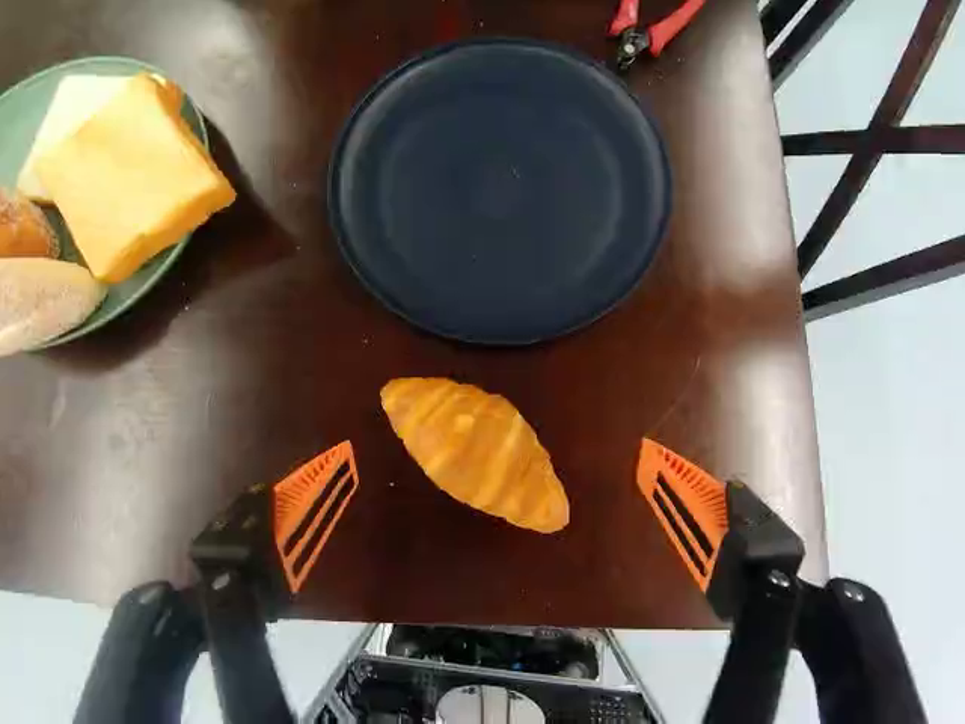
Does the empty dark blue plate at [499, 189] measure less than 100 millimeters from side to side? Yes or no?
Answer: no
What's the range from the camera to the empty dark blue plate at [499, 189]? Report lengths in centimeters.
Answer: 29.0 centimeters
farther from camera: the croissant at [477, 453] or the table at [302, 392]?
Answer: the table
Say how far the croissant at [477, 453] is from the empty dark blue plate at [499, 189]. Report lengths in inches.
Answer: 8.4 inches
